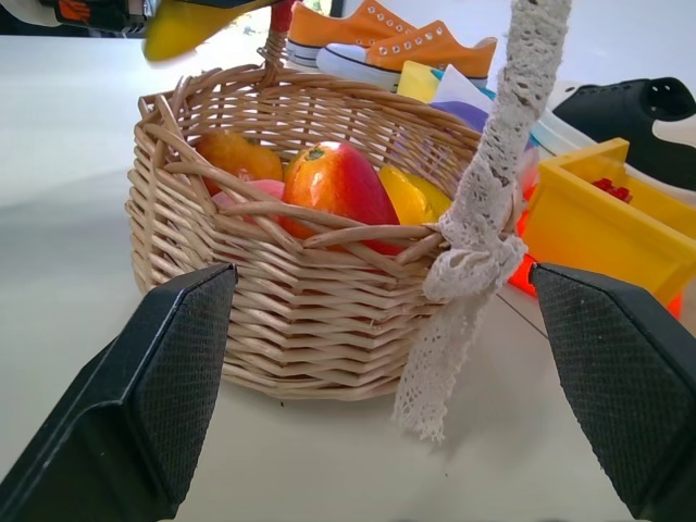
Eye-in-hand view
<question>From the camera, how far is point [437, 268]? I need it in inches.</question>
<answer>6.2 inches</answer>
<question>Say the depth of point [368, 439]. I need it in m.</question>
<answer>0.205 metres</answer>
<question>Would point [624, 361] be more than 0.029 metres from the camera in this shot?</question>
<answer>yes</answer>
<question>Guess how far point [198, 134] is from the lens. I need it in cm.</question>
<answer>26.1 centimetres</answer>
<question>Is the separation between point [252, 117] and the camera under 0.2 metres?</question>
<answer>no</answer>
